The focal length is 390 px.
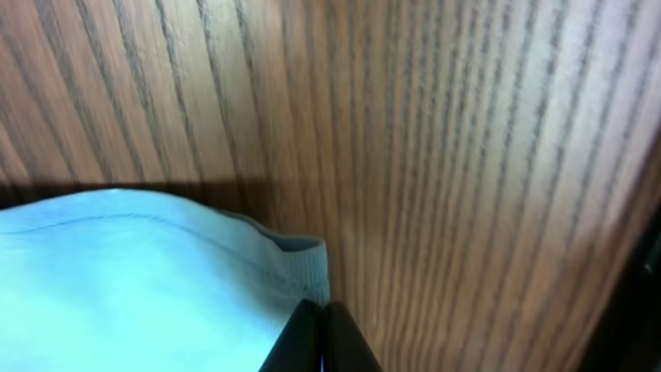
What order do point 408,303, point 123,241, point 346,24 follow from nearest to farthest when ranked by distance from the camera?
point 346,24 < point 123,241 < point 408,303

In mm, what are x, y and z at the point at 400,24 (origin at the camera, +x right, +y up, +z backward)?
(18, 41, -99)

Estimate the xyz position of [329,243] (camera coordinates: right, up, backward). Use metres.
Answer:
(-0.001, -0.020, -0.135)

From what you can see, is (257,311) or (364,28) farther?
(257,311)

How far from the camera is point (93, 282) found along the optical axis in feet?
0.44

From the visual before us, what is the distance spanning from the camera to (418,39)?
10.0 cm

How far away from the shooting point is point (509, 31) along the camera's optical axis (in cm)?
10.0

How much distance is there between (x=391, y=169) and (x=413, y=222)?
0.86 inches

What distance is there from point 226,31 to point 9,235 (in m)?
0.10

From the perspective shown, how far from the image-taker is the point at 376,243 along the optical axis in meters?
0.14

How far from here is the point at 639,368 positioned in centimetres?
14.4

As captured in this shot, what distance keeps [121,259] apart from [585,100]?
0.15 meters

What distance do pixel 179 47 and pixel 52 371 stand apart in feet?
0.47

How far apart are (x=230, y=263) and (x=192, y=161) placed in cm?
3.6

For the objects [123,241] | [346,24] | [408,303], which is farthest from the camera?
[408,303]

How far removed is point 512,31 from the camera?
100mm

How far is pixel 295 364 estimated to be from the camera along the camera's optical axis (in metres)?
0.06

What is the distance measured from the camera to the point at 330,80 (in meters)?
0.11

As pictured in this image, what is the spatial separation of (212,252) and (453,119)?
86 mm

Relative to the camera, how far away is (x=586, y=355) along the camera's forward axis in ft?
0.47

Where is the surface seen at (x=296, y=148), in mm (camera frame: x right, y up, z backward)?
(-10, 11, -117)

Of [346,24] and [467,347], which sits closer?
[346,24]

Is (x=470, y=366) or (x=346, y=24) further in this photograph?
(x=470, y=366)
